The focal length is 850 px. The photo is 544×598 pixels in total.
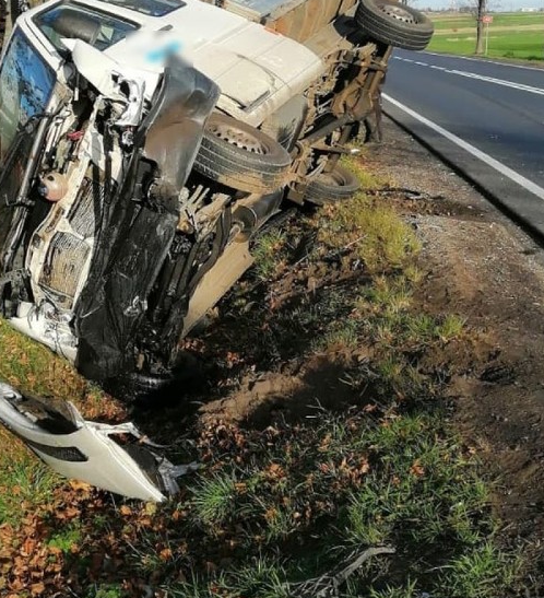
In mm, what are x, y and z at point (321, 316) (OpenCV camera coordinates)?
(336, 116, 5701)

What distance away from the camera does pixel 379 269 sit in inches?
245

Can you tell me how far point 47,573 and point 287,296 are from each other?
8.68 ft

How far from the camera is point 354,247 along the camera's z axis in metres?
6.77

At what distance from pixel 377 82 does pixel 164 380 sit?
3250 mm

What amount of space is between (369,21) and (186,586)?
494 cm

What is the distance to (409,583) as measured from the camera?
3025 millimetres

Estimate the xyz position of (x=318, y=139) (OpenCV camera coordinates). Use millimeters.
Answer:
(353, -1210, 6383)

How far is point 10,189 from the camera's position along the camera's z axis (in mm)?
5170

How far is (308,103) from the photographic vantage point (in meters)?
6.02

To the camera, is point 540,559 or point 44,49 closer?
point 540,559

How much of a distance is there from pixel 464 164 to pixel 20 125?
6.40 metres

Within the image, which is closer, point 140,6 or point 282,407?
point 282,407

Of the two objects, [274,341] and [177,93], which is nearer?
[177,93]

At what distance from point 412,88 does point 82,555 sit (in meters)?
19.8

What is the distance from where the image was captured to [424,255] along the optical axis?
255 inches

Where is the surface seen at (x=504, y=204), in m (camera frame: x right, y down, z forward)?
(2.25, -0.91, 8.09)

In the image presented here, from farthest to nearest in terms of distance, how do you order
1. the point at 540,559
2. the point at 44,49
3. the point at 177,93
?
the point at 44,49, the point at 177,93, the point at 540,559

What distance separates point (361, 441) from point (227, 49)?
2.74 meters

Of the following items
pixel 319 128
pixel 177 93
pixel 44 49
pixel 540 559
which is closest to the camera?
pixel 540 559

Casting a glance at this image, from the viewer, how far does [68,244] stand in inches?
195

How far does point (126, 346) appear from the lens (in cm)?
500

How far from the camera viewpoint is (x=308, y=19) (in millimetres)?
6728
